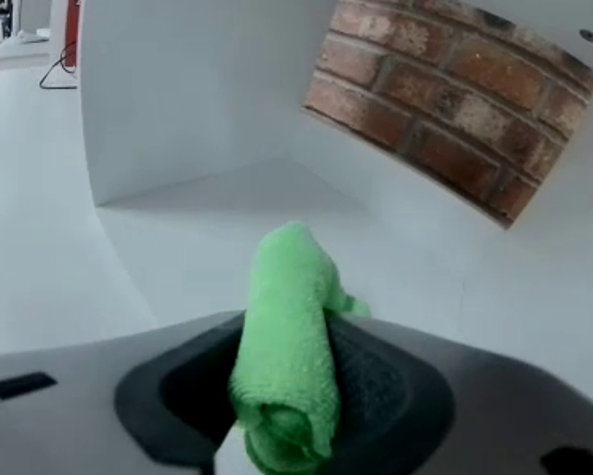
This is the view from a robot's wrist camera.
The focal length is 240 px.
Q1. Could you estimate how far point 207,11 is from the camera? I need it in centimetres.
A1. ~10.7 centimetres

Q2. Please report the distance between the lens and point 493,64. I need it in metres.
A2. ~0.179 metres

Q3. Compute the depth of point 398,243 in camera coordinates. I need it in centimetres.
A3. ~24.7 centimetres

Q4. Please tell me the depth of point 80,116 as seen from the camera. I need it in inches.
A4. ~3.9 inches

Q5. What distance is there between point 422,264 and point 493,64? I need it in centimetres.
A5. ~23.8 centimetres

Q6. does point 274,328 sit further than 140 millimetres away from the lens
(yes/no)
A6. no

